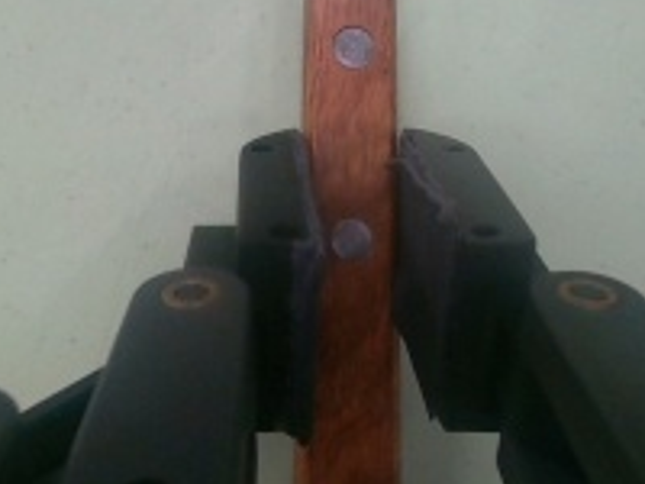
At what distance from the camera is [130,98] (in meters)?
0.11

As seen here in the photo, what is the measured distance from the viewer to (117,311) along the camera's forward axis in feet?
0.36

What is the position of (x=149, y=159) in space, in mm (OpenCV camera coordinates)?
(-28, -13, 112)

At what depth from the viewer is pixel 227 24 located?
0.373 ft

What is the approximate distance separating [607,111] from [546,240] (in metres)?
0.02

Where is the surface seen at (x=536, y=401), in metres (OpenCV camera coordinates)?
(0.024, 0.018, 0.077)

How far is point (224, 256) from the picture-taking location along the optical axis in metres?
0.09

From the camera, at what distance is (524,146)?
11.4cm

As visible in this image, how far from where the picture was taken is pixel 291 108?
0.371 ft

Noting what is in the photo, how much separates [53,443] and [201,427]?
22 mm

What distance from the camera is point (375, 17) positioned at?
0.10 meters

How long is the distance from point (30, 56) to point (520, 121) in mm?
80

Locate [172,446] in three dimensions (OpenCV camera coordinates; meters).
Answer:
(-0.013, 0.017, 0.058)

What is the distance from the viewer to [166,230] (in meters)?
0.11

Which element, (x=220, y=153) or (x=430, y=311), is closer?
(x=430, y=311)

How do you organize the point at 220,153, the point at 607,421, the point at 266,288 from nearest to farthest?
1. the point at 607,421
2. the point at 266,288
3. the point at 220,153

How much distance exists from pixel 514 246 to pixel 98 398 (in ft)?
0.16

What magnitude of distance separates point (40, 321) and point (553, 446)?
7.9cm

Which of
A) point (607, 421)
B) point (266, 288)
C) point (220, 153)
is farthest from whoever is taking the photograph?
point (220, 153)

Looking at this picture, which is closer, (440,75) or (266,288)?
(266,288)

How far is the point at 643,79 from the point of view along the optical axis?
0.376 feet

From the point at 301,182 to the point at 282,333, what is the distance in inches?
0.83

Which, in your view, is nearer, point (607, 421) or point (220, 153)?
point (607, 421)
